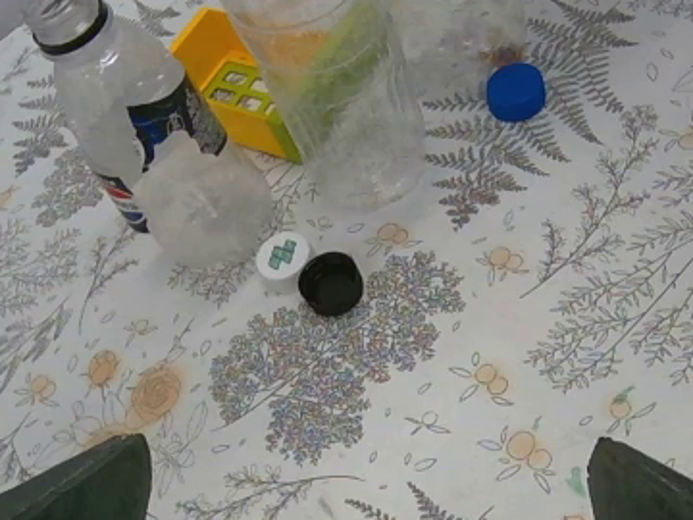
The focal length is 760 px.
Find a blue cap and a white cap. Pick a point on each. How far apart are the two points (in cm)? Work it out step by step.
Blue cap: pixel (514, 91), depth ≈ 38.5 cm
White cap: pixel (282, 255), depth ≈ 37.8 cm
Difference across the image ≈ 14.5 cm
Depth difference = 38.5 − 37.8 = 0.7 cm
Total distance = √(difference across the image² + depth difference²) = √(14.5² + 0.7²) = 14.5 cm
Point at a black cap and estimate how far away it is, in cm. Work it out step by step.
Position in the image: (333, 284)
Edges: (299, 285), (362, 285)
Size in the image = 362 − 299 = 63 px
Real size ≈ 3.1 cm
Depth = focal length × real size ÷ size in the image = 760 × 3.1 ÷ 63 = 37.4 cm
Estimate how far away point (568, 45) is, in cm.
40.2
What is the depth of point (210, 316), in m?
0.389
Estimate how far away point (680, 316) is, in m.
0.319
